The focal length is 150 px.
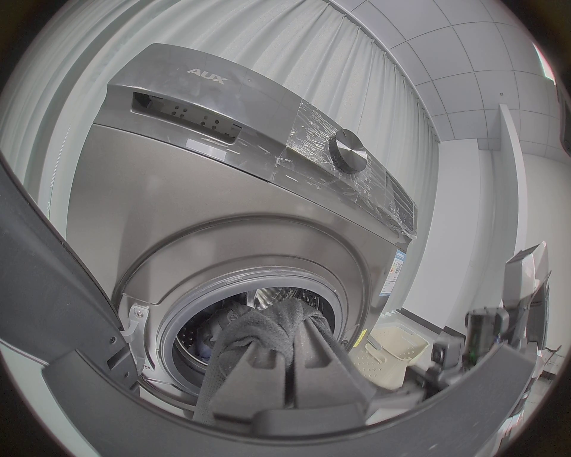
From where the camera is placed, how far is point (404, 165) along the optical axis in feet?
3.725

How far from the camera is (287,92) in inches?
5.81

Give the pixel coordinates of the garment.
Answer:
(267,328)

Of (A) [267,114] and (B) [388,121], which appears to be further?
(B) [388,121]

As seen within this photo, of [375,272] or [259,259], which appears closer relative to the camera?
[259,259]

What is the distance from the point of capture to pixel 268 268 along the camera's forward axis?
0.597ft

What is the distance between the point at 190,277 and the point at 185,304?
3.4 centimetres

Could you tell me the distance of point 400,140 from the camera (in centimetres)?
106.5

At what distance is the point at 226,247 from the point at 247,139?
112 mm

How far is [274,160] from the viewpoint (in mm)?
149

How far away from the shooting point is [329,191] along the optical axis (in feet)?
0.603

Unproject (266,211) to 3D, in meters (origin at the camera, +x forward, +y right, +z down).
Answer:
(0.161, -0.020, -0.016)

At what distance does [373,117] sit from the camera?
888 millimetres

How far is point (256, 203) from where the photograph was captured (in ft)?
0.508

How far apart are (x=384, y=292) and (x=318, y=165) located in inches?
12.56

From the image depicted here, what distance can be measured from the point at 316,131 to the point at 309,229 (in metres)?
0.121

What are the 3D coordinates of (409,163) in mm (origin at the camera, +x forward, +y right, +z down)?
(1180, 1212, -620)

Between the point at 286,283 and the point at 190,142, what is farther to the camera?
the point at 286,283
